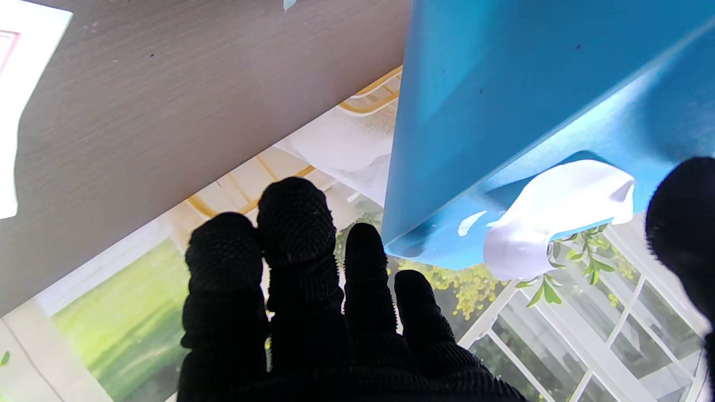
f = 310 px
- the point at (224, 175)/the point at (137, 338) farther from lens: point at (224, 175)
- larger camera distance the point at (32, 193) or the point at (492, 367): point at (492, 367)
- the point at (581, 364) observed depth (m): 0.48
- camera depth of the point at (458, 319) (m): 0.47
